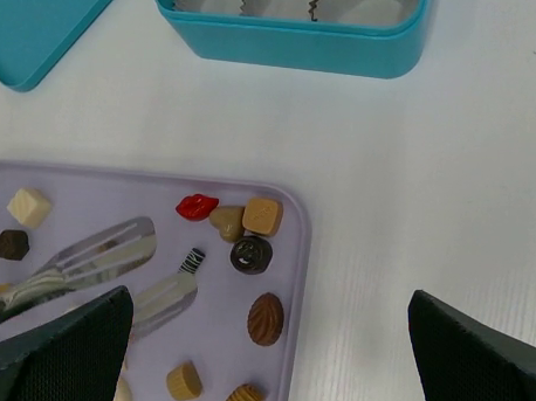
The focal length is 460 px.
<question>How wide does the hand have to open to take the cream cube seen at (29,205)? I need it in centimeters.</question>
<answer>3.1</answer>
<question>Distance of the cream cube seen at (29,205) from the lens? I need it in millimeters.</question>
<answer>372</answer>
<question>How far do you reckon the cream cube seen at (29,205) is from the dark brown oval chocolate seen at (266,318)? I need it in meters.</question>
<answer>0.220</answer>
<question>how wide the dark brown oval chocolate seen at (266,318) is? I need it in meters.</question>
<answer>0.024</answer>
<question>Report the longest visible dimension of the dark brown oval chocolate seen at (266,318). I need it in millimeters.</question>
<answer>35</answer>
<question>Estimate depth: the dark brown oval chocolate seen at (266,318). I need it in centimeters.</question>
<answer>30.9</answer>
